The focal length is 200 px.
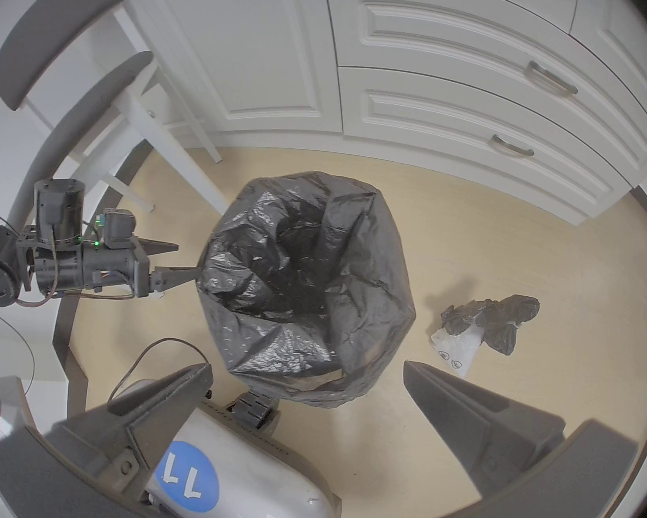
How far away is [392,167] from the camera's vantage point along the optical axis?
53.5cm

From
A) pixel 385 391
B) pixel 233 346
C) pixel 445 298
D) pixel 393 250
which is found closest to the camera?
pixel 233 346

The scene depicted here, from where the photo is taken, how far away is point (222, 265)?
0.756ft

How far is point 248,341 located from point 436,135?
1.764ft

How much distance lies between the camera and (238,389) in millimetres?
385

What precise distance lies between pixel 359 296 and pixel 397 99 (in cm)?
41.9

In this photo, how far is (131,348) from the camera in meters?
0.441

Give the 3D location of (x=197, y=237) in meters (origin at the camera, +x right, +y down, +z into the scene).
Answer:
(-0.374, -0.066, 0.543)

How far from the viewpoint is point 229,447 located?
0.161 m

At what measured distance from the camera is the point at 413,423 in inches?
13.10

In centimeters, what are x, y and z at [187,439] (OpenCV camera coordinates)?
(-14.9, 20.5, 15.1)

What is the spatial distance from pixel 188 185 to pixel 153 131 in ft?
1.729

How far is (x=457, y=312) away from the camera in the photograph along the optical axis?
32.3cm

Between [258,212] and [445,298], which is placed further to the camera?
[445,298]

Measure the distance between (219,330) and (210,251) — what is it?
0.102m

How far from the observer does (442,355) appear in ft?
1.157

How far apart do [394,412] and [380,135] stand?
0.620 metres

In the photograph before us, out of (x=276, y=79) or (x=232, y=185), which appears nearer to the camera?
(x=276, y=79)

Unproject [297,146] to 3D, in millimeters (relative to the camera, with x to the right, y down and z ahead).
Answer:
(-75, -350, 590)

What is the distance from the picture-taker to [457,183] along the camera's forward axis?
494mm

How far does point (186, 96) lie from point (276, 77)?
319 mm

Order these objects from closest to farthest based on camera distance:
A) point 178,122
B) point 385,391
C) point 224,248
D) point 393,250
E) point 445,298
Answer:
1. point 393,250
2. point 224,248
3. point 385,391
4. point 445,298
5. point 178,122

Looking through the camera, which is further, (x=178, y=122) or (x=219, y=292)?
(x=178, y=122)
